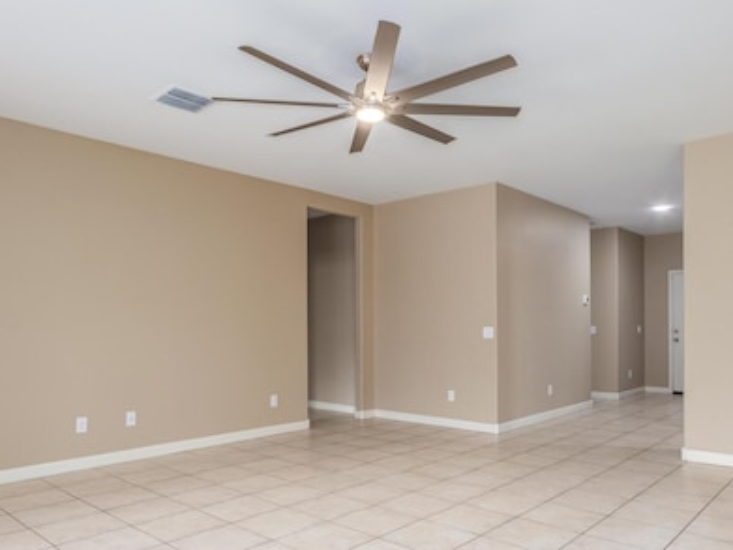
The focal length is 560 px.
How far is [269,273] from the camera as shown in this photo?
5.89m

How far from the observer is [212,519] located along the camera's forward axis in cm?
322

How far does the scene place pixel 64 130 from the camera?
4.53 meters

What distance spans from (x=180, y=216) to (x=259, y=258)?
93cm

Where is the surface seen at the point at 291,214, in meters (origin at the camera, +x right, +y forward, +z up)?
(-0.80, 6.14, 0.63)

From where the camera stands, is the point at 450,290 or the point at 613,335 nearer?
the point at 450,290

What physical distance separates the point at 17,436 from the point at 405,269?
418 centimetres

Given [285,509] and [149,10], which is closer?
[149,10]

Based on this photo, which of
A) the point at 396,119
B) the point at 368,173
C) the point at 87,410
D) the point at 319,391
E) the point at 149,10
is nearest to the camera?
the point at 149,10

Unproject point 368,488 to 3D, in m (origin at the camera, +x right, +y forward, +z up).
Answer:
(0.01, 3.80, -1.50)

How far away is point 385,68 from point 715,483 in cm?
361

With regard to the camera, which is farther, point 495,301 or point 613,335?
point 613,335

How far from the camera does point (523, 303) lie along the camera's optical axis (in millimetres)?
6261

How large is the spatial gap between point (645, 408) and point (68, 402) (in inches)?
269

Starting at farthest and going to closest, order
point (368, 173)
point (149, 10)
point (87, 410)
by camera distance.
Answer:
point (368, 173) → point (87, 410) → point (149, 10)

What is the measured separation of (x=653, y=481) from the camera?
3903mm

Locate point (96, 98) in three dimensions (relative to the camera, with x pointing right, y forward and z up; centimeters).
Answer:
(-180, 390, 117)

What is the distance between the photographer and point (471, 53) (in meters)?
3.17

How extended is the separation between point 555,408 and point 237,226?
169 inches

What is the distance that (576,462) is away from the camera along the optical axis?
4.48 meters

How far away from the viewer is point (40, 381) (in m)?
4.26

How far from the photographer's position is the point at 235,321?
218 inches

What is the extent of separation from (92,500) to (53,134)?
9.14 feet
